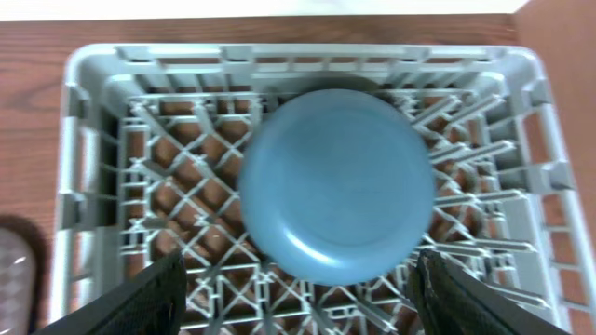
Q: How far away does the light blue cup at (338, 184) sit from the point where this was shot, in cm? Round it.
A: 26cm
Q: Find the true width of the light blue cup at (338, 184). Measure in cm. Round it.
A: 18cm
